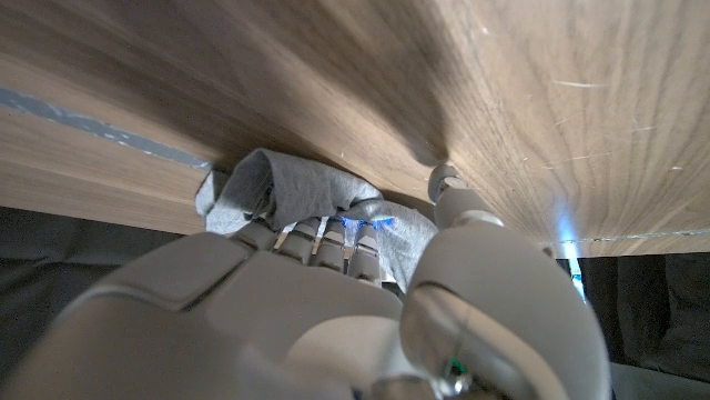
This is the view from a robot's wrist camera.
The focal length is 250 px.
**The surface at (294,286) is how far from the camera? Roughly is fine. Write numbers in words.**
seven centimetres

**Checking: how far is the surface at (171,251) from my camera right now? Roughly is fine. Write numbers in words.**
six centimetres

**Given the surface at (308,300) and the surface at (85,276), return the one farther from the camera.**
the surface at (85,276)

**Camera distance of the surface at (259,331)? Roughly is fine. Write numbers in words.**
six centimetres

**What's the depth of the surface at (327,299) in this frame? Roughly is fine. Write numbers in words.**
seven centimetres

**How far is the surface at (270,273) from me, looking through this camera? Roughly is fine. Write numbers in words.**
seven centimetres

